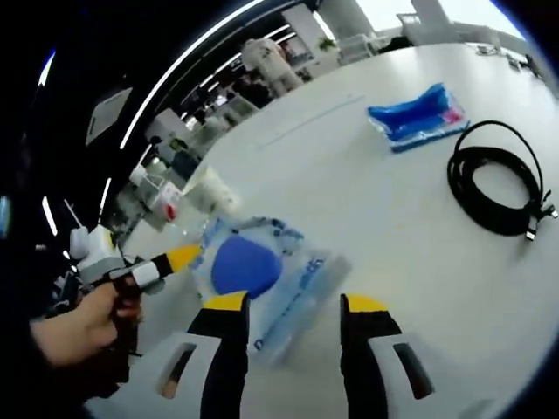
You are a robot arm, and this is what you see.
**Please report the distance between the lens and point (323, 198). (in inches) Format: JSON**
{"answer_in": 7.9}

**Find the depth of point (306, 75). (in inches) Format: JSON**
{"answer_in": 90.6}

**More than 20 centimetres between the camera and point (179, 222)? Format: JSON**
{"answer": true}

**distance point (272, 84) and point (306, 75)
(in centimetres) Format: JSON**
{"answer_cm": 70.7}

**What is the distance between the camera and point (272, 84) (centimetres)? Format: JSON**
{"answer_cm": 203.0}

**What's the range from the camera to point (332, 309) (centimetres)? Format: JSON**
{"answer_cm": 12.2}

